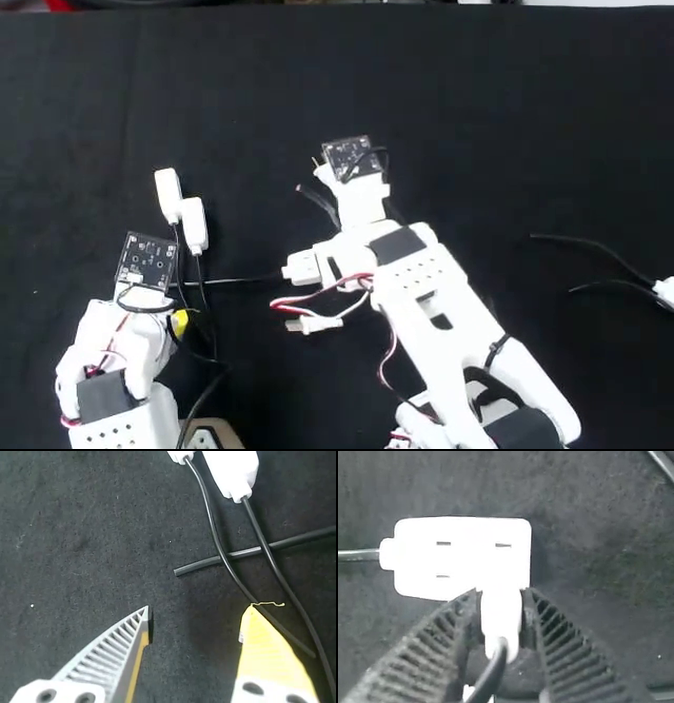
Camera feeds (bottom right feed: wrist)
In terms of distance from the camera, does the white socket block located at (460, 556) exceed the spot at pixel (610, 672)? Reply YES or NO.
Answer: YES
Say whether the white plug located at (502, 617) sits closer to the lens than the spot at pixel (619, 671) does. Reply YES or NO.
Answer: NO
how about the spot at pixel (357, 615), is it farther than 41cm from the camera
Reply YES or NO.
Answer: NO
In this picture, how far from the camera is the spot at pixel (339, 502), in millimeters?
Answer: 163mm
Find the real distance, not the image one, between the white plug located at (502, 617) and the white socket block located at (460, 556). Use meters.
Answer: 0.031m
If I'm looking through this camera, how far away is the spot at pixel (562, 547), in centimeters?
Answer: 15.3cm
